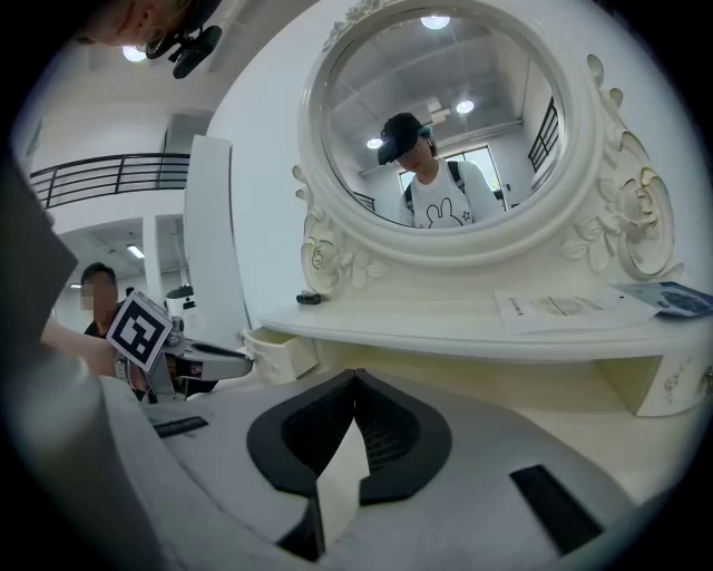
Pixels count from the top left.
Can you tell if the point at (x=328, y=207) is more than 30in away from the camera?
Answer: No.
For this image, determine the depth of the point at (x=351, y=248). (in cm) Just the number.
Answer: 29.5
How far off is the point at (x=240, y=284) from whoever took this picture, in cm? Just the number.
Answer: 84.3
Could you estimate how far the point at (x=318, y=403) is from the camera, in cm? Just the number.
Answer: 7.0
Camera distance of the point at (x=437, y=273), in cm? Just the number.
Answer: 21.5
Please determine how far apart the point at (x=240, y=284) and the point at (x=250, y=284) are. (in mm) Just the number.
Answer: 162
